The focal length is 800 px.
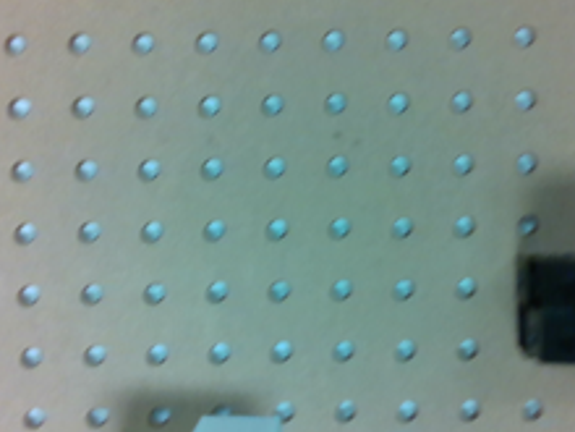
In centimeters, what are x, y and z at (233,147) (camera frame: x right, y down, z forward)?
(-2.2, -2.7, 32.4)

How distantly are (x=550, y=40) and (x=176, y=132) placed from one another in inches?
6.04

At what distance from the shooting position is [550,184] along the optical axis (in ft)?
1.048

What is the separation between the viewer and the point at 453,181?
0.321 meters

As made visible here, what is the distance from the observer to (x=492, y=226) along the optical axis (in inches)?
12.63

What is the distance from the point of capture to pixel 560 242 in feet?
1.049

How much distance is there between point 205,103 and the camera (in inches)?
12.78

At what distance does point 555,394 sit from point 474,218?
7.8cm

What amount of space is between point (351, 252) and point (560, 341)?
88 millimetres

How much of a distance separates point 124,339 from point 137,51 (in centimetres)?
11.6

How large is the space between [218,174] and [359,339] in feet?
0.289

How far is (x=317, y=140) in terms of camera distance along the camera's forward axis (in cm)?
32.3

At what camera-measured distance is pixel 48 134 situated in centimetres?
32.7

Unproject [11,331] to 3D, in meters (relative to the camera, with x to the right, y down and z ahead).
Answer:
(-0.111, 0.047, 0.330)

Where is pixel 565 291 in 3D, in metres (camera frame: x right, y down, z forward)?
(0.100, 0.027, 0.284)

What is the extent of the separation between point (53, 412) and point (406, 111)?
0.615ft

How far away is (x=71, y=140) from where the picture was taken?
0.327 m

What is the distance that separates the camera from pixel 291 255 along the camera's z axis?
0.324 metres
